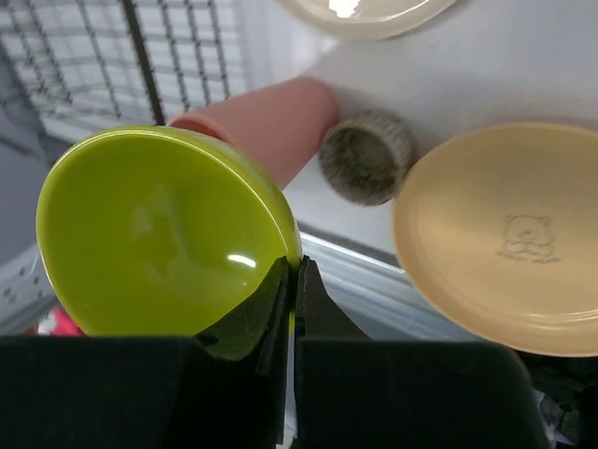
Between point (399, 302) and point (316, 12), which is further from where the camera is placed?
point (399, 302)

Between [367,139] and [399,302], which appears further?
[399,302]

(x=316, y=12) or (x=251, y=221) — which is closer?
(x=251, y=221)

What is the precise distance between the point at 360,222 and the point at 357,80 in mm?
139

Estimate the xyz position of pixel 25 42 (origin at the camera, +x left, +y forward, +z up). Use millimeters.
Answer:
(393, 558, 262)

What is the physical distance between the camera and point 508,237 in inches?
11.72

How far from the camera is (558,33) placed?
21.4 cm

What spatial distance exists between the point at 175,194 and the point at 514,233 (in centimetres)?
25.0

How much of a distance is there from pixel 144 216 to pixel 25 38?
0.545 metres

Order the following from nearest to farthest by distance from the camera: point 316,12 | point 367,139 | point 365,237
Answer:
point 316,12, point 367,139, point 365,237

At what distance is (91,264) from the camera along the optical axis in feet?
0.592

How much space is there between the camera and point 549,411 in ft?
1.214

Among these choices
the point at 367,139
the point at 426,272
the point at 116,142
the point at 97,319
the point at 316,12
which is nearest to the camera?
the point at 116,142

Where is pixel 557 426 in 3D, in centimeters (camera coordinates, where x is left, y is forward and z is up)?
(-25.1, 36.8, -19.6)

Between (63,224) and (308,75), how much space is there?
0.229 m

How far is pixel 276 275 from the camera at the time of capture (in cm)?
12.0

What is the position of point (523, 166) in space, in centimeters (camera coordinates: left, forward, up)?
(-15.4, 26.0, 4.0)

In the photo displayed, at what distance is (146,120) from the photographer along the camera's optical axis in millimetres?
498

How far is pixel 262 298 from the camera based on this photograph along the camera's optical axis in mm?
101

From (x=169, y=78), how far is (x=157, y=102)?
167mm

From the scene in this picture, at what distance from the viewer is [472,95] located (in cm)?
25.9

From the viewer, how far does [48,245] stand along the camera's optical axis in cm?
16.5

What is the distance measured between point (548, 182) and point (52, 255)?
292mm
